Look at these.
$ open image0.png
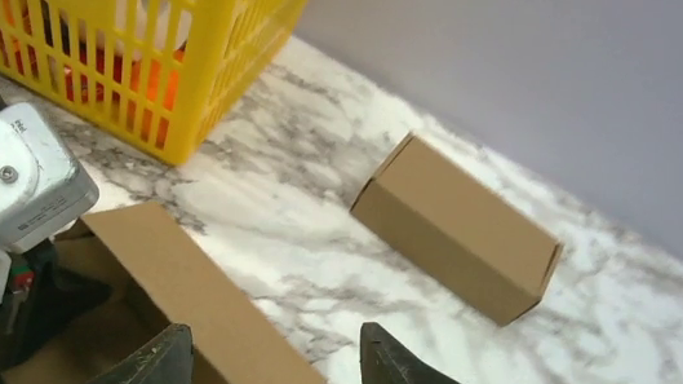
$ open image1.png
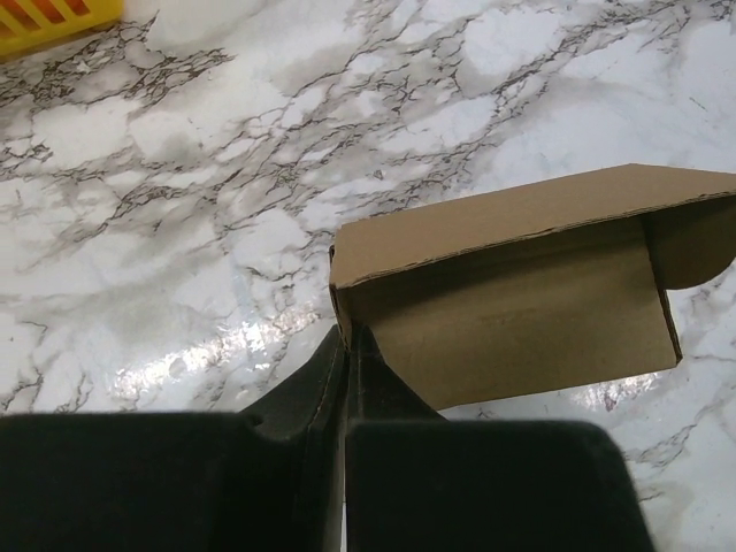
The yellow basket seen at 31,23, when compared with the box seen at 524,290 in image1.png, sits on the left.
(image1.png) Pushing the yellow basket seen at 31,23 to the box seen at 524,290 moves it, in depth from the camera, closer
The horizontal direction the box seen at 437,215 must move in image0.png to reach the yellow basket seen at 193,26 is left.
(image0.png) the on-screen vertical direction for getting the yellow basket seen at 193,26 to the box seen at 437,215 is down
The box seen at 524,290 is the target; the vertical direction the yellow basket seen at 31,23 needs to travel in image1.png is down.
